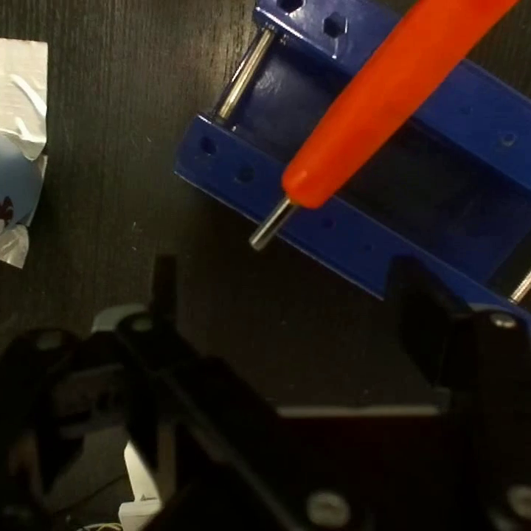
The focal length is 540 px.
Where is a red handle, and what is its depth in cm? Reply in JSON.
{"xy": [432, 39], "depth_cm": 14.1}
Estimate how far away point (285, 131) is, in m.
0.313
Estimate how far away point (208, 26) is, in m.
0.302
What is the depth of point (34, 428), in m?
0.090
